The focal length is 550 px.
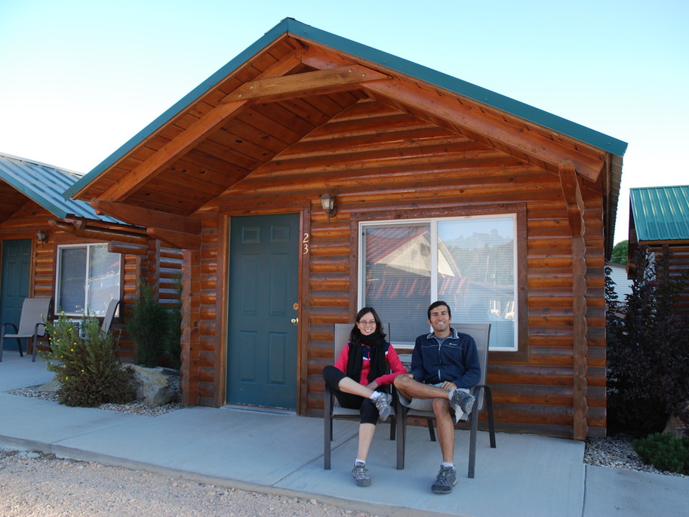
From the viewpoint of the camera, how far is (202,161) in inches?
212

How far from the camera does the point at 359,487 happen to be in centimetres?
352

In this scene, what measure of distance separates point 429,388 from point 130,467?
2268mm

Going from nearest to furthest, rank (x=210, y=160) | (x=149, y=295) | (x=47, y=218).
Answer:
(x=210, y=160) < (x=149, y=295) < (x=47, y=218)

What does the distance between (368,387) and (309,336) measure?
1.73 m

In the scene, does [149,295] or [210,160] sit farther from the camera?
[149,295]

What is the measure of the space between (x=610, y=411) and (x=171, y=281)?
7.02 meters

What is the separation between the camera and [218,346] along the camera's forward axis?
5.98 metres

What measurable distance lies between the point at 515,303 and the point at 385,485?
2124 mm

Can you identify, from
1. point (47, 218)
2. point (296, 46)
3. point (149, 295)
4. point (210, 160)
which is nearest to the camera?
point (296, 46)

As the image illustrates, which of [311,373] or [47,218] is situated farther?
[47,218]

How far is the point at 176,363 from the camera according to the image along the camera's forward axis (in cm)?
812

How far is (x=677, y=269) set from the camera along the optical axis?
37.6 feet

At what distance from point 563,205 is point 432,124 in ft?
4.69

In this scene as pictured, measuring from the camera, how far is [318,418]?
18.0 feet

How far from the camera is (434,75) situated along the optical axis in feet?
12.7

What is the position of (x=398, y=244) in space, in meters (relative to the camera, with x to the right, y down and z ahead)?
(0.53, -0.14, 5.37)

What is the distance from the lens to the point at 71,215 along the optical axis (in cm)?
634

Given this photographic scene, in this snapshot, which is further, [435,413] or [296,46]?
[296,46]

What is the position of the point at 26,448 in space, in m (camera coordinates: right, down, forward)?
(-2.63, 1.57, 4.54)

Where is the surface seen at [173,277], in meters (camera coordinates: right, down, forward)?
(-2.93, 0.32, 9.37)

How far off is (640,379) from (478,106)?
9.47 feet

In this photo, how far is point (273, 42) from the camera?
4.38 m
